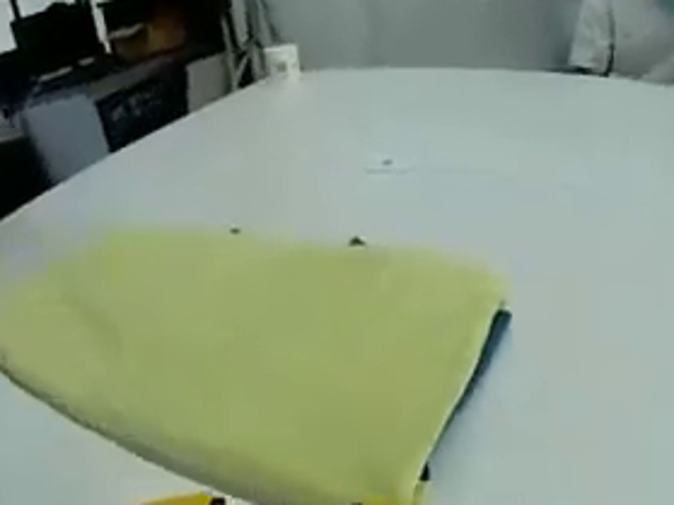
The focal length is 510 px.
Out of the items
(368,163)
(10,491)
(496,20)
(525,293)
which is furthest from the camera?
(496,20)

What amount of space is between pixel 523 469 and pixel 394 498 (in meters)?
0.059

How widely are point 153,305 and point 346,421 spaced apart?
0.168m

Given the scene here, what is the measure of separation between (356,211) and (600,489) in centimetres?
27.4

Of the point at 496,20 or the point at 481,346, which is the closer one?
the point at 481,346

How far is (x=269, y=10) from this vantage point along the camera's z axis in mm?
2526

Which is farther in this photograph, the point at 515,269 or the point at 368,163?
the point at 368,163

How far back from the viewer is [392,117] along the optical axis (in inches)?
22.27

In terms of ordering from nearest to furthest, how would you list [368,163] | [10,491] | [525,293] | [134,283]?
[10,491] → [525,293] → [134,283] → [368,163]

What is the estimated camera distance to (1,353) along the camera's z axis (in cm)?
30.6

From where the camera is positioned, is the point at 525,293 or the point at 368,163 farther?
the point at 368,163

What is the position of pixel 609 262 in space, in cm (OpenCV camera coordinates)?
(18.2, 0.5, 30.5)

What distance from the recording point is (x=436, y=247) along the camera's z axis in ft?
1.133

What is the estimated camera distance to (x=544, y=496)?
0.187 metres

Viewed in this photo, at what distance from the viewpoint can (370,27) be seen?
249.1cm

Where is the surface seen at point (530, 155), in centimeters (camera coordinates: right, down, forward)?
(18.0, -8.9, 44.3)

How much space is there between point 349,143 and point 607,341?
1.116 feet

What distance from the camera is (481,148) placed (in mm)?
468

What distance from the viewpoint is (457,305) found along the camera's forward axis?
0.284 meters

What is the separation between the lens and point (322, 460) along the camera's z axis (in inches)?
8.60

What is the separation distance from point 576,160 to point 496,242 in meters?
0.158

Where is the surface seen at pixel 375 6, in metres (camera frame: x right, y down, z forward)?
(0.229, -1.267, 2.419)

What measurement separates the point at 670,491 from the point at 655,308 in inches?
4.87
